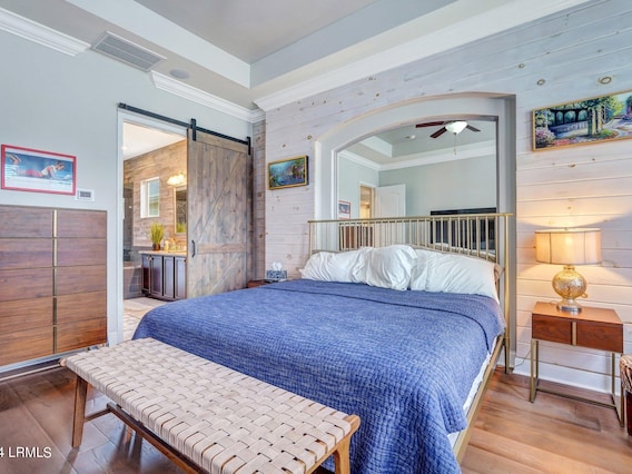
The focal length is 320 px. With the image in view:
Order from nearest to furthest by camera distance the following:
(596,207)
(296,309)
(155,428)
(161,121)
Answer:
(155,428) → (296,309) → (596,207) → (161,121)

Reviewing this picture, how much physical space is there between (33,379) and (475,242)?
3.89 metres

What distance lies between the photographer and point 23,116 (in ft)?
9.20

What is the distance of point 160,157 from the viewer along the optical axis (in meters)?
6.42

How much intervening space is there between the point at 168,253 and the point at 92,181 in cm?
232

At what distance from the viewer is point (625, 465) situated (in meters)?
1.54

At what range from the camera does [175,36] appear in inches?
125

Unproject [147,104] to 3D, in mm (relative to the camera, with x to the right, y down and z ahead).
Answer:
(-1874, -1480, 3615)

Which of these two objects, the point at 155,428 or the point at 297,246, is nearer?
the point at 155,428

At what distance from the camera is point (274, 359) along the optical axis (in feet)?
4.40

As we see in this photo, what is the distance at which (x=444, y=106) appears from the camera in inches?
120

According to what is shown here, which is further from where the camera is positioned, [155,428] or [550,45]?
[550,45]

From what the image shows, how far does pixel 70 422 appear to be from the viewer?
193 cm

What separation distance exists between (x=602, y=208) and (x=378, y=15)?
2426 millimetres

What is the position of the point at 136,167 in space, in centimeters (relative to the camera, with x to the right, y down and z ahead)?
(-389, -151, 704)

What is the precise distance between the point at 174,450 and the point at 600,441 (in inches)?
85.3

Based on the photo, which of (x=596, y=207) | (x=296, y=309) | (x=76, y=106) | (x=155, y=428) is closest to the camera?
(x=155, y=428)

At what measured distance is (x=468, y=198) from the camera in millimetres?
5262

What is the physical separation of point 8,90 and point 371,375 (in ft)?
11.9

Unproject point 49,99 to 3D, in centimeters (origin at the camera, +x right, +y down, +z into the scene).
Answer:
(-241, -124, 294)

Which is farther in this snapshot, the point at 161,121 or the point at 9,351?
the point at 161,121

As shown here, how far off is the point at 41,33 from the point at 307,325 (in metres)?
3.45

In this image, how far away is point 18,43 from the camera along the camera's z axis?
2.78 meters
